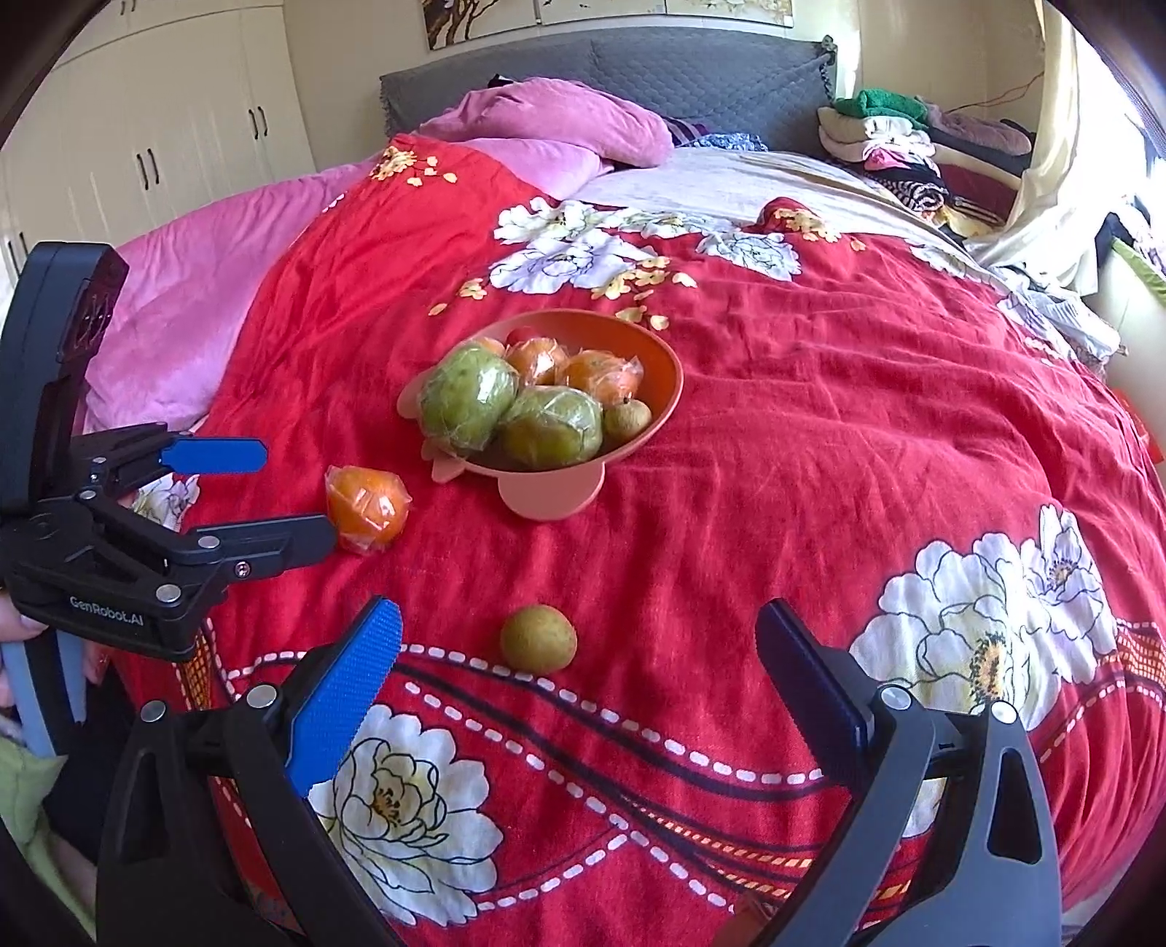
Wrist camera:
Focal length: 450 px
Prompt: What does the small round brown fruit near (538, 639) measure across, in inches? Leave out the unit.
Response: 1.1

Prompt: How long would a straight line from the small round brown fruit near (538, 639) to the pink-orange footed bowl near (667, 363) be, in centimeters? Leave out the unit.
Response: 15.7

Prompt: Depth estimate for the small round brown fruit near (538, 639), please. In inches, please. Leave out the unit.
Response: 5.8

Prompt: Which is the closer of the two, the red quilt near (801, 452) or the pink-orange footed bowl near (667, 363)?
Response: red quilt

